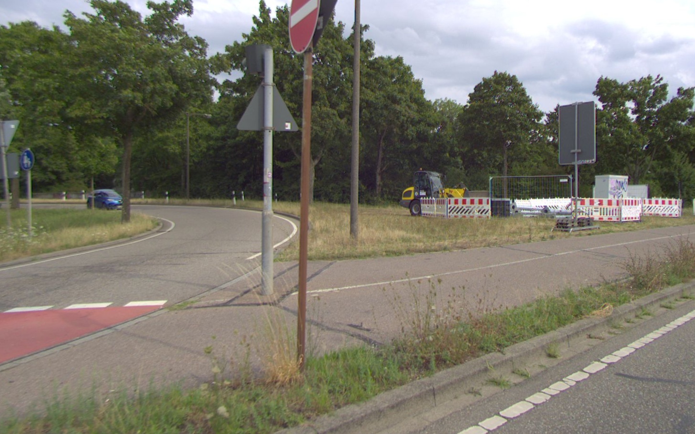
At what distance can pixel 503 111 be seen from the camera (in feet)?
127

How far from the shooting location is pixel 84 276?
847 centimetres

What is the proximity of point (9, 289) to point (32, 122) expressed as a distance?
14087 millimetres

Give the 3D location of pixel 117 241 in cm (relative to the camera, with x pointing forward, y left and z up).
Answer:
(1546, 729, -74)

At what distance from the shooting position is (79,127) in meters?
23.7

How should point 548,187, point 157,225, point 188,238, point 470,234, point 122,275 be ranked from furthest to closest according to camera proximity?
point 548,187
point 157,225
point 188,238
point 470,234
point 122,275

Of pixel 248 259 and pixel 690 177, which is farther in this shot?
pixel 690 177

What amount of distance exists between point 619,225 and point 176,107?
779 inches

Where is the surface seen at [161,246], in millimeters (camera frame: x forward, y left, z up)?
(13184, 5042, -753)

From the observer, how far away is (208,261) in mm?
9691

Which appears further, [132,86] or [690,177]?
[690,177]

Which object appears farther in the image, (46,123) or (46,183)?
(46,183)

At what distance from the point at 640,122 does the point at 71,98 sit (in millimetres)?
41648

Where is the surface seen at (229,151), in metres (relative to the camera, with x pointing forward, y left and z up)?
(54.72, 13.51, 7.33)

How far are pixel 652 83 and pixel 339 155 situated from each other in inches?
1223

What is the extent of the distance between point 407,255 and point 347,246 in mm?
1466

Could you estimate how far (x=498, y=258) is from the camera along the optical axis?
9.38 m

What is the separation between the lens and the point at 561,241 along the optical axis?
1200 cm

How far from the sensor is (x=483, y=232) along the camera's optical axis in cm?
1374

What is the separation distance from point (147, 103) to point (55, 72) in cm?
502

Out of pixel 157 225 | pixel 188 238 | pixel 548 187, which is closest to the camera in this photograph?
pixel 188 238

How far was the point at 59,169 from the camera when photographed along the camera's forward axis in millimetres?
70064

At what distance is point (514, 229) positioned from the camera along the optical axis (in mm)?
14530
